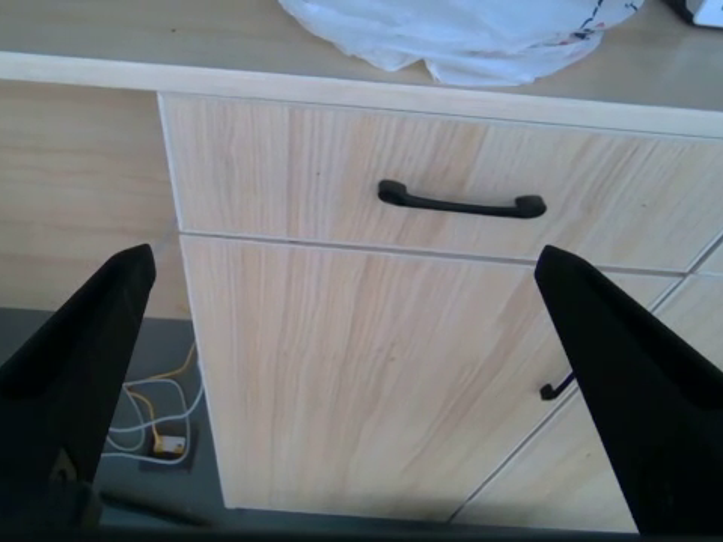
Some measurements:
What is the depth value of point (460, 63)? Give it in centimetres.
32.5 centimetres.
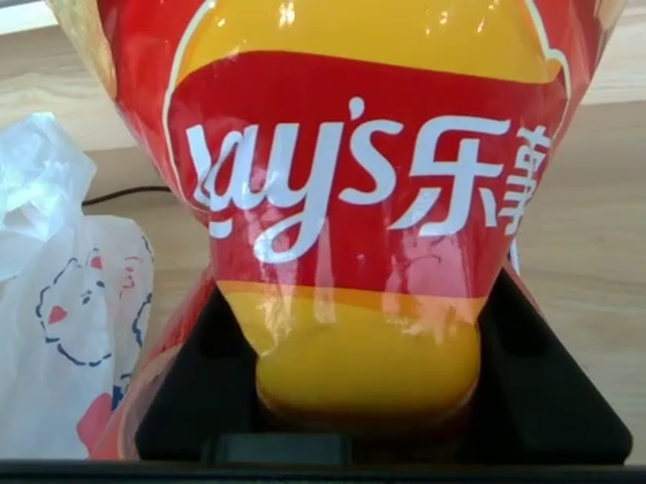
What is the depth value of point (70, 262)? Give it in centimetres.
25.5 centimetres.
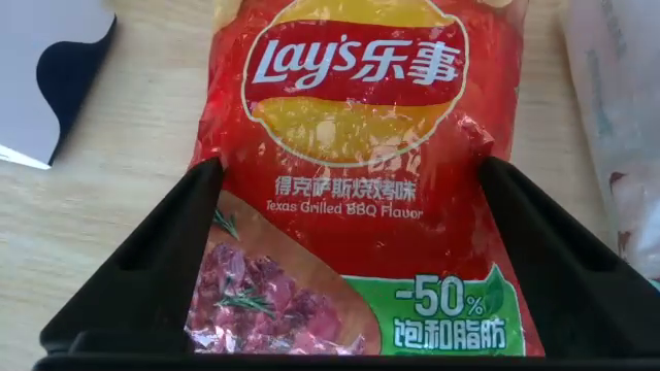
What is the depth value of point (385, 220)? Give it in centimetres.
11.3 centimetres.
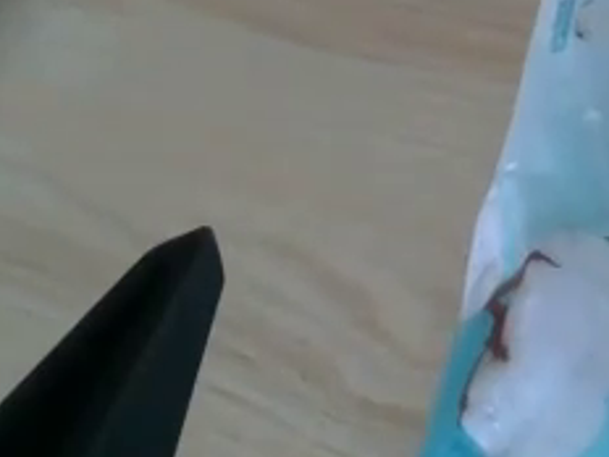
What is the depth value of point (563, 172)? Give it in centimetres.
17.7 centimetres.
